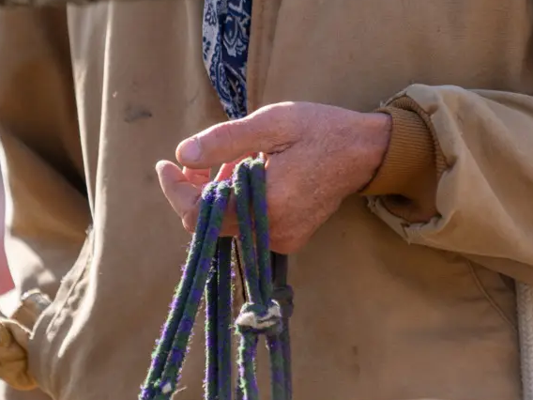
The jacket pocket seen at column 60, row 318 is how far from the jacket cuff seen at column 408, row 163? 0.39 meters.
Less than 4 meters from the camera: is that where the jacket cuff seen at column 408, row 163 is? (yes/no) Yes.
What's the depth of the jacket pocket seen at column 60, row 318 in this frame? 2.06 meters.
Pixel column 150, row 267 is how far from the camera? 1.96 meters.
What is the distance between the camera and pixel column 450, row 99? 1.79 meters.
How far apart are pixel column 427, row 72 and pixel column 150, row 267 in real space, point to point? 0.28 meters.
